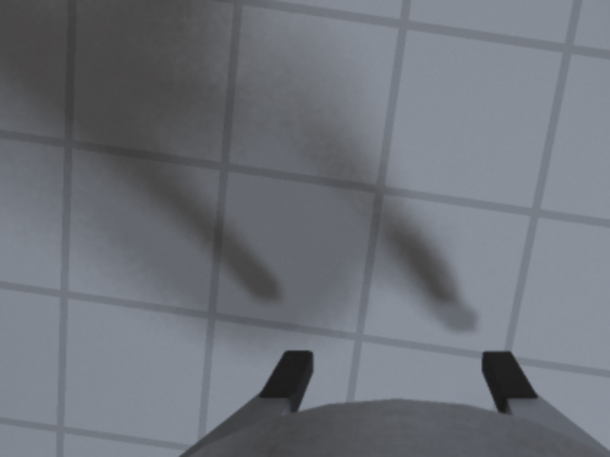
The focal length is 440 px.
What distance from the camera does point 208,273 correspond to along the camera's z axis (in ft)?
0.546

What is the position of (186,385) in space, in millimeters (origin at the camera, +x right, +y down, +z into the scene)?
(-42, 60, 175)

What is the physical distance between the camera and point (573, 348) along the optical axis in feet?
0.464

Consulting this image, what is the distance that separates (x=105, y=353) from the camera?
7.07 inches

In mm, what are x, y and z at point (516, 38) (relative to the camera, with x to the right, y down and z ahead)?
(69, -62, 132)

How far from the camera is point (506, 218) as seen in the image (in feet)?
0.461

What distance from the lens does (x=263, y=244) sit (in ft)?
0.527

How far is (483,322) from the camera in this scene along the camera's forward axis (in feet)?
0.483

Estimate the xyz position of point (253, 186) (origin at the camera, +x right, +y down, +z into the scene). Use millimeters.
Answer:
(-16, -14, 158)

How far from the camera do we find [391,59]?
14.2 centimetres

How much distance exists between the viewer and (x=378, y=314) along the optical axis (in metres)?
0.155

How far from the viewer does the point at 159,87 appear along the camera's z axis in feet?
0.526
